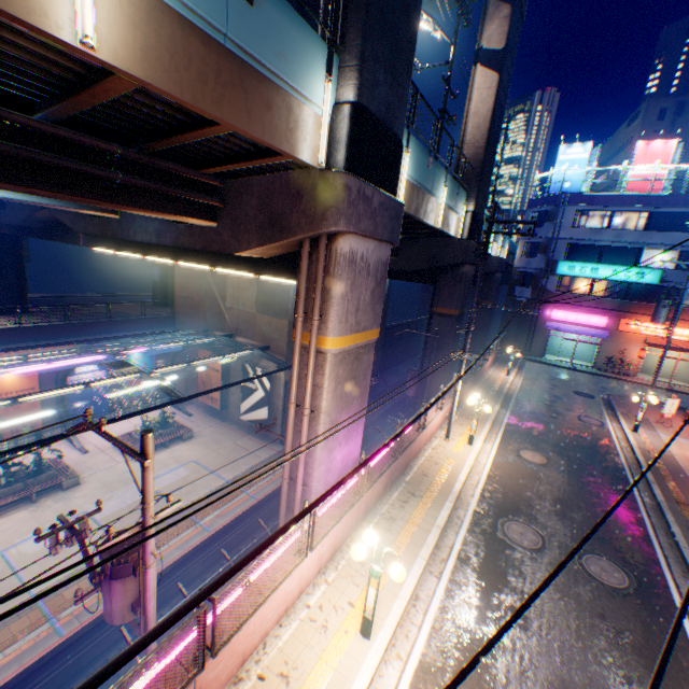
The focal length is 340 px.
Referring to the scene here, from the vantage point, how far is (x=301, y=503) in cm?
1108

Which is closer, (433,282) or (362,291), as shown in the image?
(362,291)

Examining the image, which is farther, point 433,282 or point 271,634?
point 433,282

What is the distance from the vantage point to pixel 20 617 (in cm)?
1196

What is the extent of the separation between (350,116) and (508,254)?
38.9m

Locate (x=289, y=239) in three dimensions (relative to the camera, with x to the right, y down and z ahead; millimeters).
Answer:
(-1455, -2754, 9039)

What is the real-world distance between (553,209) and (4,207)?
4117cm

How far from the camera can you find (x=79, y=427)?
6.94 meters

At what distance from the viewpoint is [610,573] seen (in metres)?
9.43

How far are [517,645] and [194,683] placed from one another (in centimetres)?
639

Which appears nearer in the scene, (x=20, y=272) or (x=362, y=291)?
(x=362, y=291)

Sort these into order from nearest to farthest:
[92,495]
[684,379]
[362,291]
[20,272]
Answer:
1. [362,291]
2. [92,495]
3. [20,272]
4. [684,379]

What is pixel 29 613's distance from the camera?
12.1 meters

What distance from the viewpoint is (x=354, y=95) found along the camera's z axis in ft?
26.9

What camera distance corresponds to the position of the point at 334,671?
20.4 feet

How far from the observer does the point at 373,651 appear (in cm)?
662

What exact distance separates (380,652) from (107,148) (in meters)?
11.6

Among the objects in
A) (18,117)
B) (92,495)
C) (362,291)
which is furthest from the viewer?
(92,495)

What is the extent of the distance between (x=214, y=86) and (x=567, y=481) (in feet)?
54.8

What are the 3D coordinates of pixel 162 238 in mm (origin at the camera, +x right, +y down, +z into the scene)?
(-6265, -3641, 11828)

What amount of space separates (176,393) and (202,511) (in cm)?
683

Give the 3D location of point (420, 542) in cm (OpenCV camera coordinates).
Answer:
(208, 541, 944)

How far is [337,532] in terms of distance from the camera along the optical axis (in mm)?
8516
